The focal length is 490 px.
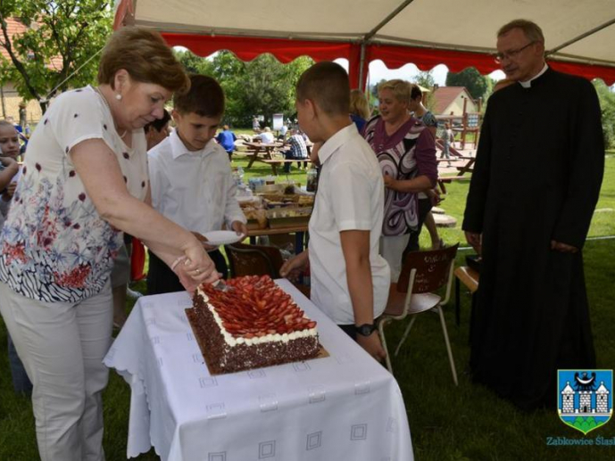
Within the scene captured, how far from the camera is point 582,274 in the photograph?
9.38 feet

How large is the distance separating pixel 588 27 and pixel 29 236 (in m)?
5.58

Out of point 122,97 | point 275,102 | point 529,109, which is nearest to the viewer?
point 122,97

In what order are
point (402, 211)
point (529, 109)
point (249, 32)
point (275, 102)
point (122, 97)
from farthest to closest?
point (275, 102) > point (249, 32) > point (402, 211) > point (529, 109) > point (122, 97)

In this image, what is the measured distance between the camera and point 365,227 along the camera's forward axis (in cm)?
169

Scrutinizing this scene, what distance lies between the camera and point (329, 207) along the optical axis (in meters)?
1.81

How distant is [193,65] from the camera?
3919cm

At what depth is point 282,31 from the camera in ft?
16.3

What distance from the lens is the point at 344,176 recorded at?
1.72 metres

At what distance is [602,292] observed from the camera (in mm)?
5105

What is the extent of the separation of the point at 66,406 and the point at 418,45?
498 cm

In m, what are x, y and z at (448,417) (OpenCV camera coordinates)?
(0.82, 1.10, 2.87)

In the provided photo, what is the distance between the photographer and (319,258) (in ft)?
6.23

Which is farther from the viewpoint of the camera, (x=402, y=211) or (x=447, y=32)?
(x=447, y=32)

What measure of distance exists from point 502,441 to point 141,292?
351cm

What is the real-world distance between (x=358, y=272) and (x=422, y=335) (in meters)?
2.56

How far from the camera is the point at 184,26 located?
14.9 ft

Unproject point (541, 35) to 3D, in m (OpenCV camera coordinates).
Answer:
(1.30, -1.08, 2.74)

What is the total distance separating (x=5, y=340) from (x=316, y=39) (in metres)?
4.00

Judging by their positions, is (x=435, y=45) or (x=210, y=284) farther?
(x=435, y=45)

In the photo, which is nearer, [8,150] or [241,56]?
[8,150]

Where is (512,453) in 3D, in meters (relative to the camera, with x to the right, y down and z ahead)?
(1.07, 1.17, 2.58)

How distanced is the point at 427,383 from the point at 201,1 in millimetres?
3377
